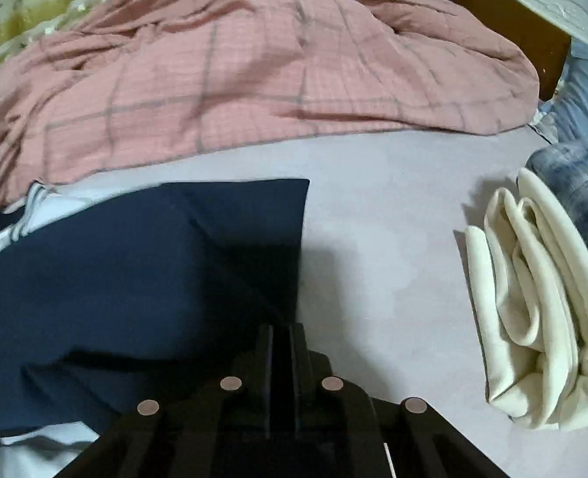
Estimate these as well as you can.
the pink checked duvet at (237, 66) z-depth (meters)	0.227
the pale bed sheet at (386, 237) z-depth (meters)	0.190
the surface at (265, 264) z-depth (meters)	0.169
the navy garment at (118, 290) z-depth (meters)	0.145
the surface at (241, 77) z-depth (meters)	0.236
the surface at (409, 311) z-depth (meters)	0.154
